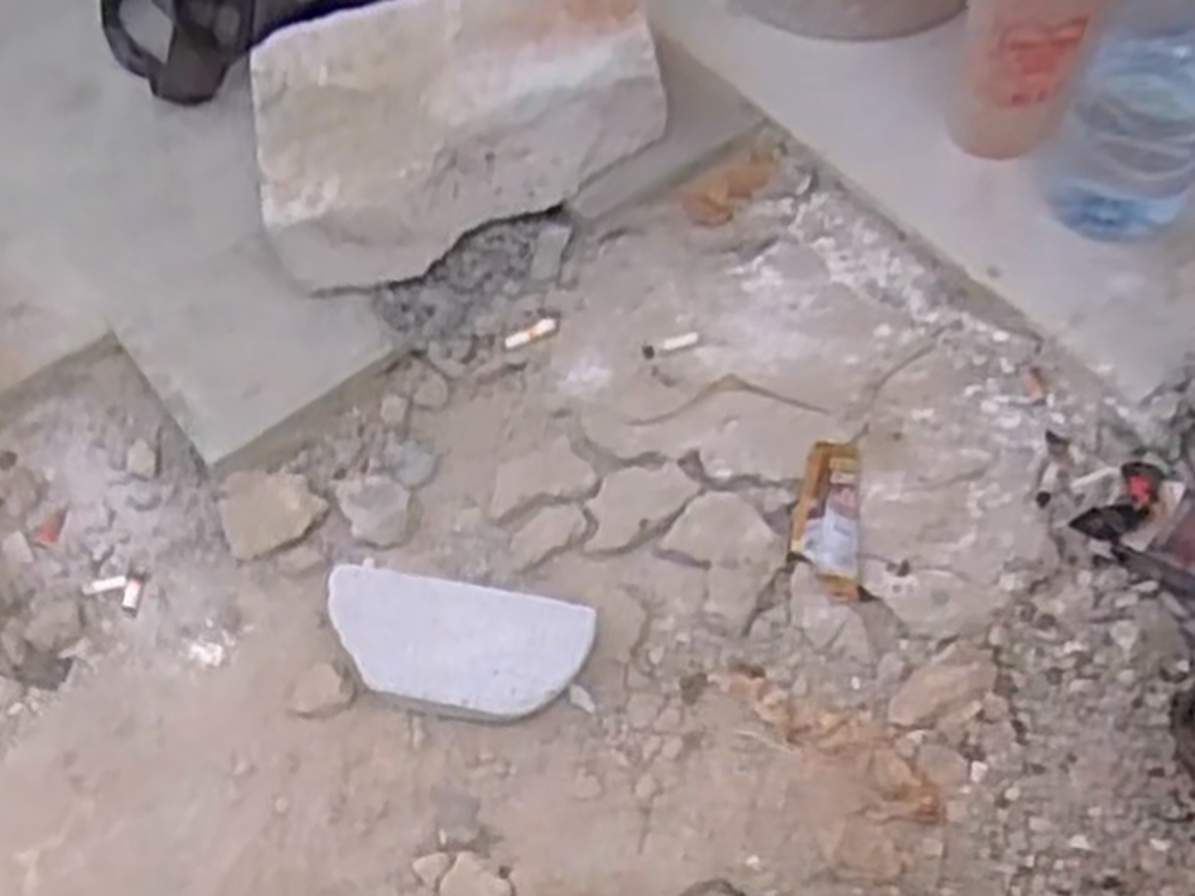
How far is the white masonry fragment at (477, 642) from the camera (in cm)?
75.1
